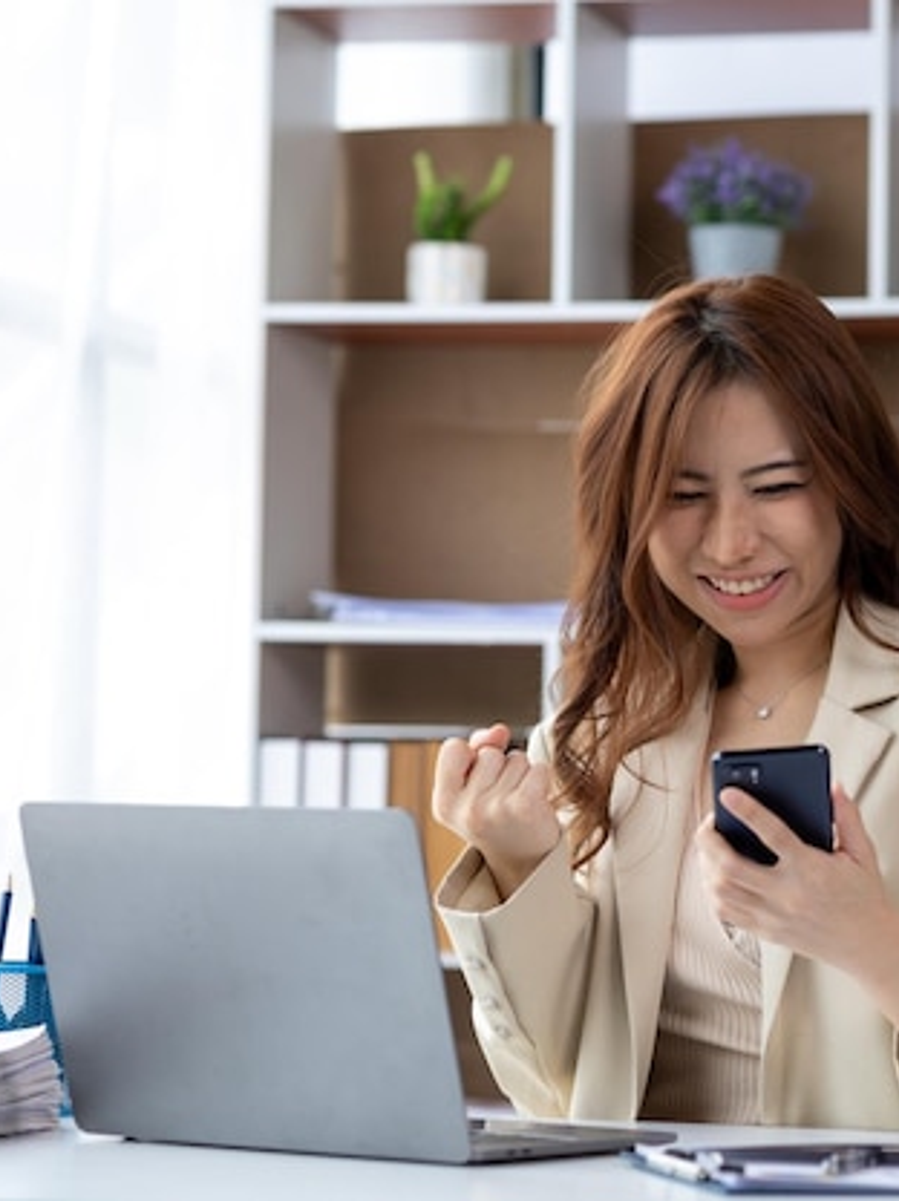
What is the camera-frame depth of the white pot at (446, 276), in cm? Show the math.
Opposite edges: (405, 272), (487, 272)
Real size across the line of sight ≈ 12.9 cm
Size in pixels = 487 - 405 = 82 px
Focal length ≈ 2680 px
Depth = focal length * real size / size in pixels = 2680 * 12.9 / 82 = 421.6 cm
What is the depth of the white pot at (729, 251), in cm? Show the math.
Opposite edges: (689, 252), (782, 246)
Real size across the line of sight ≈ 14.5 cm
Size in pixels = sqrt((782 - 689)^2 + (252 - 246)^2) = 93 px
Depth = focal length * real size / size in pixels = 2680 * 14.5 / 93 = 417.8 cm
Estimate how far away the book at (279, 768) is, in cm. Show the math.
Opposite edges: (280, 738), (278, 807)
Real size across the line of sight ≈ 10.8 cm
Size in pixels = sqrt((280 - 278)^2 + (807 - 738)^2) = 69 px
Depth = focal length * real size / size in pixels = 2680 * 10.8 / 69 = 419.5 cm
